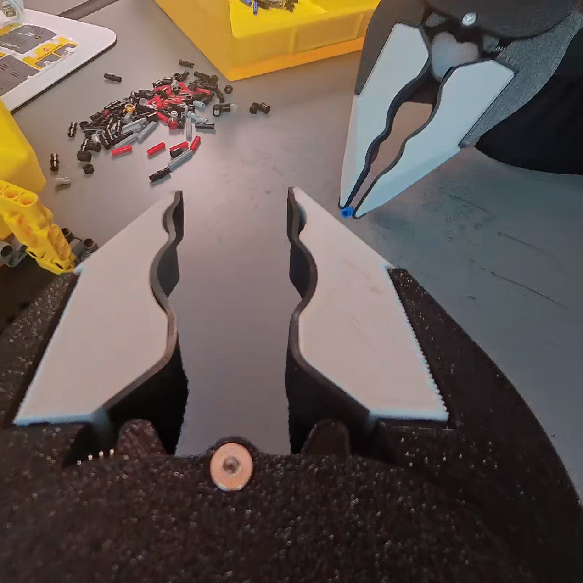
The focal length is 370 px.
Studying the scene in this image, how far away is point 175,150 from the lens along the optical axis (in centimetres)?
26.0

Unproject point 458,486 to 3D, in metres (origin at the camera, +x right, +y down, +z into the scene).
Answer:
(0.023, 0.027, 0.063)

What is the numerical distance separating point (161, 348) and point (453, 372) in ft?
0.185

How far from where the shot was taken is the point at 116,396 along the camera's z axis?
2.56 inches

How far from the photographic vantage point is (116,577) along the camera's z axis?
0.046 metres

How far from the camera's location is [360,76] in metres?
0.201

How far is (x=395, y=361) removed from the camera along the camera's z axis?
78 mm

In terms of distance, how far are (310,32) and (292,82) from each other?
0.046 meters

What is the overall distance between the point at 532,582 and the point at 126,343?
68 millimetres

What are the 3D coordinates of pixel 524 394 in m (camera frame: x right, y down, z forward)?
(0.113, 0.047, 0.213)

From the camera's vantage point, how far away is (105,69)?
0.314 meters

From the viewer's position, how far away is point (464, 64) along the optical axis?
0.615ft

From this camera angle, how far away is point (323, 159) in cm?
28.4

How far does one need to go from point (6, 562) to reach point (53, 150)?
0.292 meters

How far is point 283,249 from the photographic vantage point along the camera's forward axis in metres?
0.237

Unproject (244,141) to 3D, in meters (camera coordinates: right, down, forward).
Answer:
(-0.039, -0.125, 0.284)
